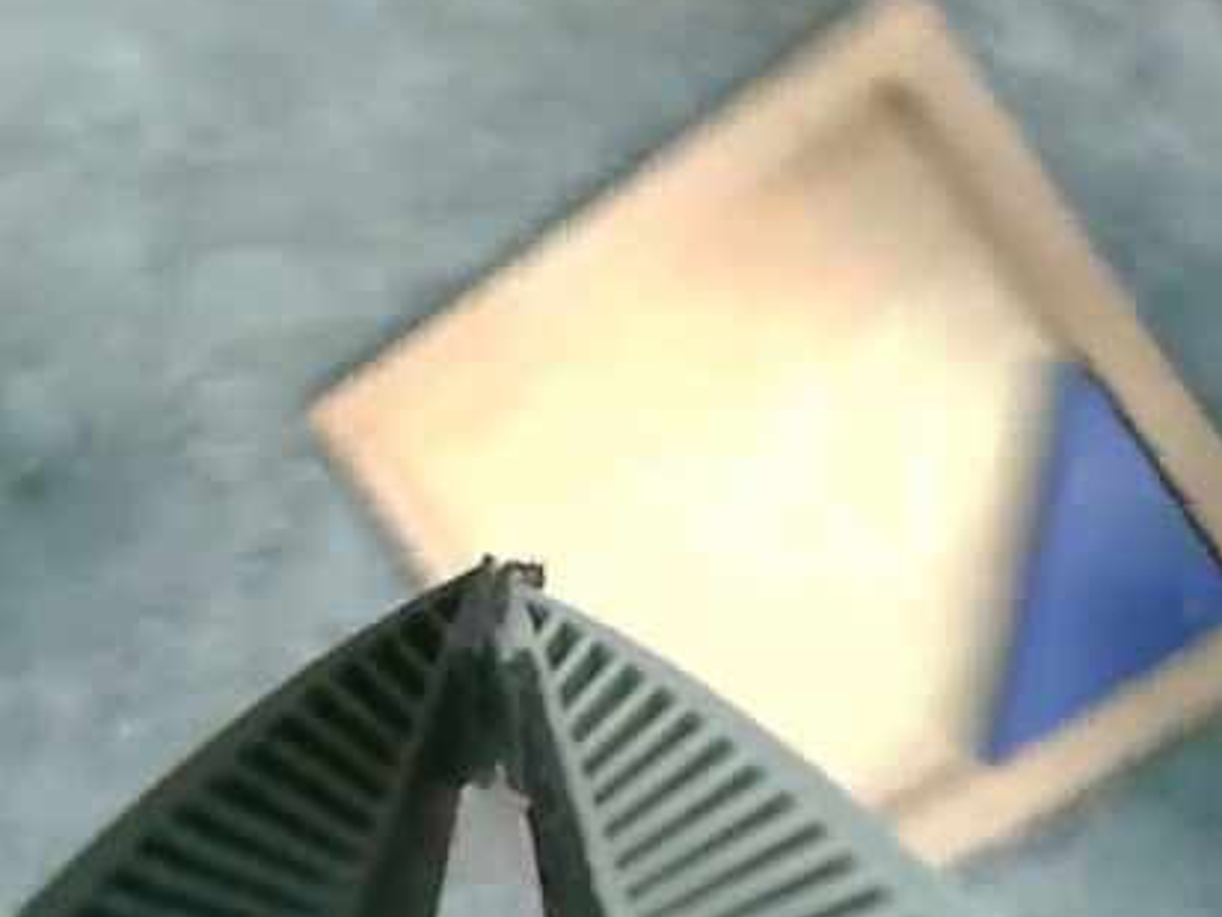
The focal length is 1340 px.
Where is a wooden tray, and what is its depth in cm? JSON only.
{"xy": [748, 402], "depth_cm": 22.7}
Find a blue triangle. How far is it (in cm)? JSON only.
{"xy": [1122, 586], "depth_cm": 21.6}
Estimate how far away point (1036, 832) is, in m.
0.230
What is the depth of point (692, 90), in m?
0.226
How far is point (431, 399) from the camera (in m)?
0.228
